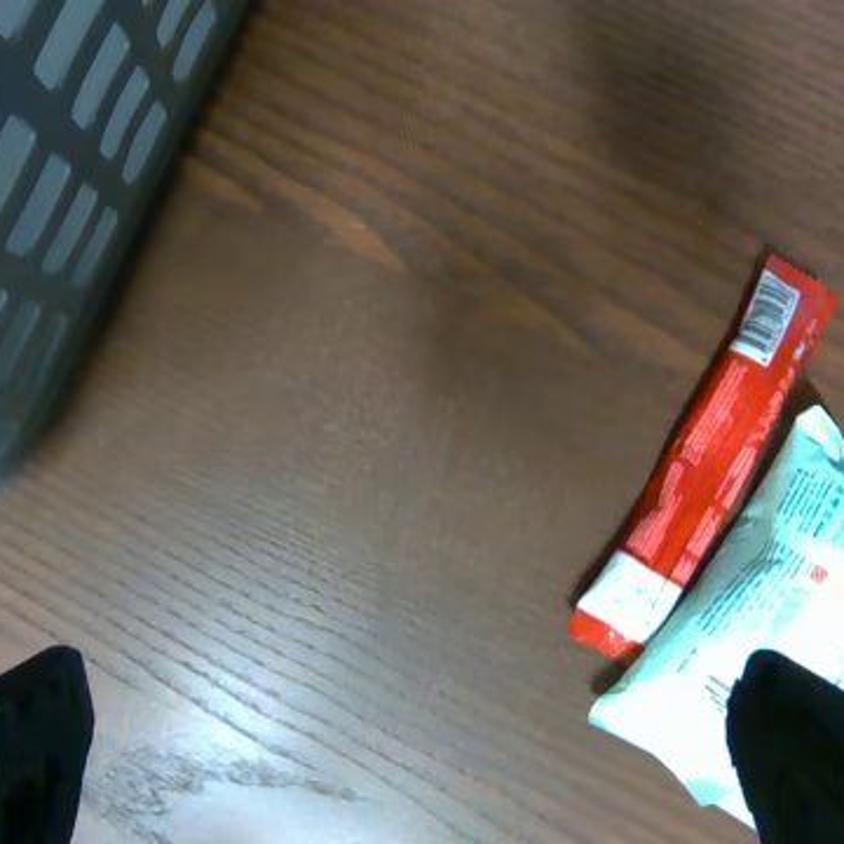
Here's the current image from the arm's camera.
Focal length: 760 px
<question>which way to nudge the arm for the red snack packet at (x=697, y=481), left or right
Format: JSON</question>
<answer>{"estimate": "right"}</answer>
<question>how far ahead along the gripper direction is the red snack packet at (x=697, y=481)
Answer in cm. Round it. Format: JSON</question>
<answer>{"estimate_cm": 16}</answer>
